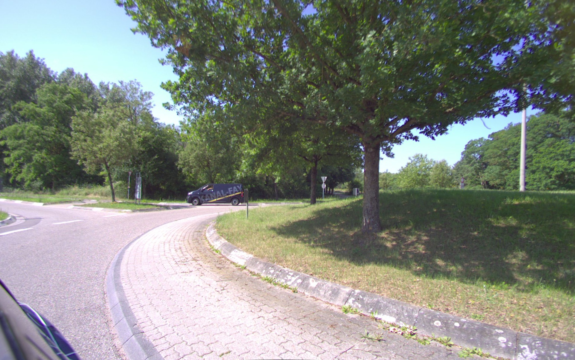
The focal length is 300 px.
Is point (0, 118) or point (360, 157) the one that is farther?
point (0, 118)

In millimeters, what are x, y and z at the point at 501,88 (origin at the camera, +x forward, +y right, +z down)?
(4132, 3016, -1210)

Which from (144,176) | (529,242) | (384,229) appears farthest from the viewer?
(144,176)

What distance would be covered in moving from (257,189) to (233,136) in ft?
99.4

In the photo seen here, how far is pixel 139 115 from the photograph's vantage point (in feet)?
107

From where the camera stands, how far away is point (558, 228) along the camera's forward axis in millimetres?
5601

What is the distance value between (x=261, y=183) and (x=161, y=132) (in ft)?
43.5

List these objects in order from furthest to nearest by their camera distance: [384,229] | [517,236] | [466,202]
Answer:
[466,202] > [384,229] > [517,236]

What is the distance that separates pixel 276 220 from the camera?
11.4m

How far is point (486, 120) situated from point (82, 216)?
17.6m

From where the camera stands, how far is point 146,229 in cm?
1039

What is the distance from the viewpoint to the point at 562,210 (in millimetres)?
6610

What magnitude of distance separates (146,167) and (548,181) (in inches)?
2212

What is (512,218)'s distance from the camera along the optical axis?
6.40m

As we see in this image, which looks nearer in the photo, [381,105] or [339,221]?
[381,105]

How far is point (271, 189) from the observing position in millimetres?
37926

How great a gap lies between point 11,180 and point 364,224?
4729cm

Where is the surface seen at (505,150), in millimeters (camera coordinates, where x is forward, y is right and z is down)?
(67917, 50566, -6202)

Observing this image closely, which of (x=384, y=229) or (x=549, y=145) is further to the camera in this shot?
(x=549, y=145)

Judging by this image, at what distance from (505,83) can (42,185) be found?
165 feet

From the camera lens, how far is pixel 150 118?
3250cm

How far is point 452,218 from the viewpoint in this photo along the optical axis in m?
6.78

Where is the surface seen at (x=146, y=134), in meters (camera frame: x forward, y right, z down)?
(31.31, -14.31, -4.54)
